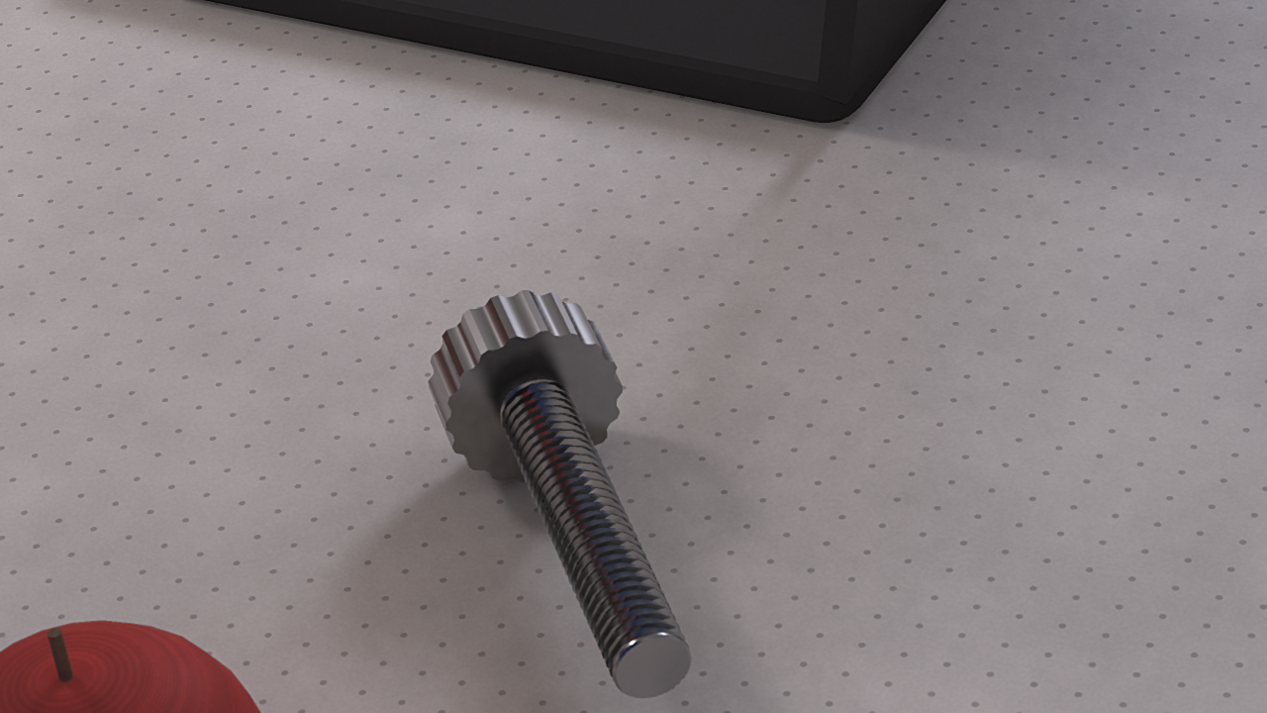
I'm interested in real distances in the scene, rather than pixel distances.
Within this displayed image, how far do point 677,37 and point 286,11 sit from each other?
0.114 metres

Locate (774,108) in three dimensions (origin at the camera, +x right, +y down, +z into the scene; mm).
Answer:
(35, -61, 758)

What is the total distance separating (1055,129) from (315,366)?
0.625 feet

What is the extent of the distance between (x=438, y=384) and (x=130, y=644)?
128 millimetres

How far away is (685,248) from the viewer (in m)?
0.719

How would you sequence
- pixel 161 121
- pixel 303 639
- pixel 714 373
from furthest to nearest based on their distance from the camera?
pixel 161 121, pixel 714 373, pixel 303 639

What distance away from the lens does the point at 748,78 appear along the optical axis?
757mm

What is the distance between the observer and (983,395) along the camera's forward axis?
664 mm

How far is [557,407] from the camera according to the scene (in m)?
0.631

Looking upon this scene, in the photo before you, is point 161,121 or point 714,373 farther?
point 161,121

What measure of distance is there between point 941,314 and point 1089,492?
0.231ft

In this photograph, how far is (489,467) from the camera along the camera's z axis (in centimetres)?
64.9

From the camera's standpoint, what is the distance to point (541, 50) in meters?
0.783

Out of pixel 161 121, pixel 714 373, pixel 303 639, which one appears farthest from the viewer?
pixel 161 121

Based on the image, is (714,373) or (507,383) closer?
(507,383)

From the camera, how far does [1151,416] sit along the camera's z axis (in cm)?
65.3

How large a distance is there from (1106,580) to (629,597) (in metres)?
0.100

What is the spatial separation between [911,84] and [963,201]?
54mm

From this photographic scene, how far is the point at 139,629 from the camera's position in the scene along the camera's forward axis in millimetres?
543

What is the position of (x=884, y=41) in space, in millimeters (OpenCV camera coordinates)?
(62, -78, 758)

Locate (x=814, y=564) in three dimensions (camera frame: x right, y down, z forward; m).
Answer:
(0.037, 0.042, 0.624)

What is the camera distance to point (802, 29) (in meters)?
0.770
